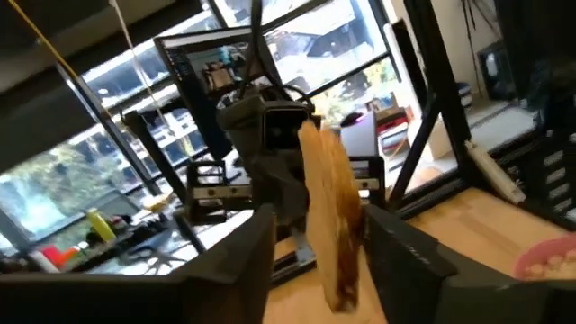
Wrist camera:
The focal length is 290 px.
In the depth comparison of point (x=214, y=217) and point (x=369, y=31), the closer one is point (x=214, y=217).
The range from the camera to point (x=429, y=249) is 7.0 cm.
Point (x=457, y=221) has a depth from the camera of 59.4 cm.
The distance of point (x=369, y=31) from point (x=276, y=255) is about 331.9 cm.
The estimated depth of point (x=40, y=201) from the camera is 333.4 cm.
